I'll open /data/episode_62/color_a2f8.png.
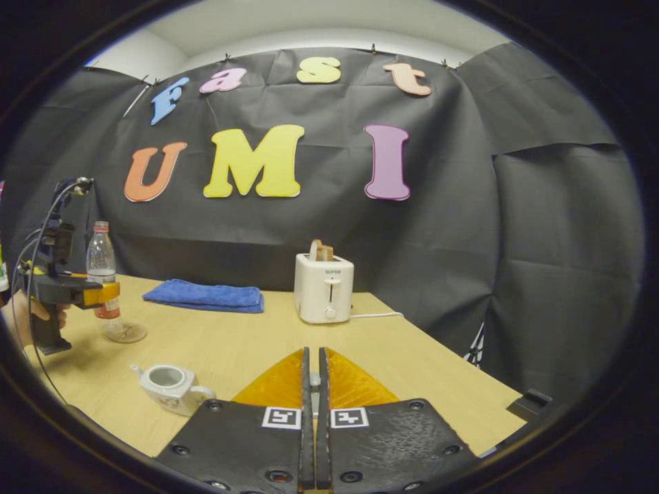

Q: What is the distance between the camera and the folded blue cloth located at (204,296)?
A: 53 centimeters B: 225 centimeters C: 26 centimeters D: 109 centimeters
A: A
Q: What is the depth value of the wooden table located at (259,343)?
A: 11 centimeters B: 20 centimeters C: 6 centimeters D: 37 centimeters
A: D
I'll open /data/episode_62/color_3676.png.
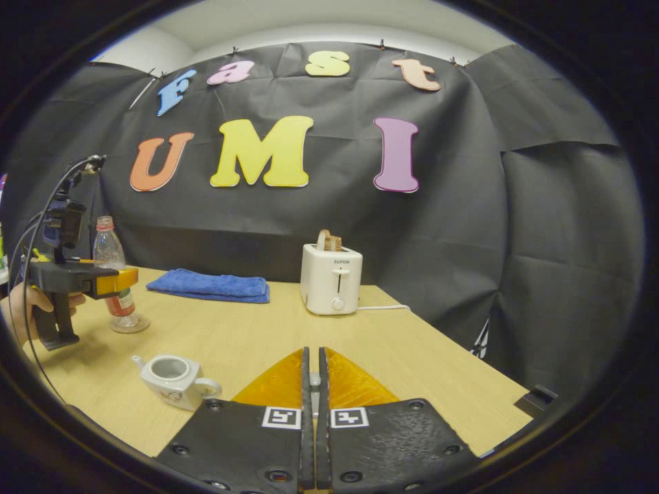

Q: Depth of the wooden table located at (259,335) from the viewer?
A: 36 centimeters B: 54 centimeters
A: A
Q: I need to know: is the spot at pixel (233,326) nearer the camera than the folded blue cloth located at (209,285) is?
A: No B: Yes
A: B
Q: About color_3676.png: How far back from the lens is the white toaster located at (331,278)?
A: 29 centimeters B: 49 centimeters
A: B
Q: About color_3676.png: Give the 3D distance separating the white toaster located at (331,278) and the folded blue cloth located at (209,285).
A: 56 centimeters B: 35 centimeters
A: B
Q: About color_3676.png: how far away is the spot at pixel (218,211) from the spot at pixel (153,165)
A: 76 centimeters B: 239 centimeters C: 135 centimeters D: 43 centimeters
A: D
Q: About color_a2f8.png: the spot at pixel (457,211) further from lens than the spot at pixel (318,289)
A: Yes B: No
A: A
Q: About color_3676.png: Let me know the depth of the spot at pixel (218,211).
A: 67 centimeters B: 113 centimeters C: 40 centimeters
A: A
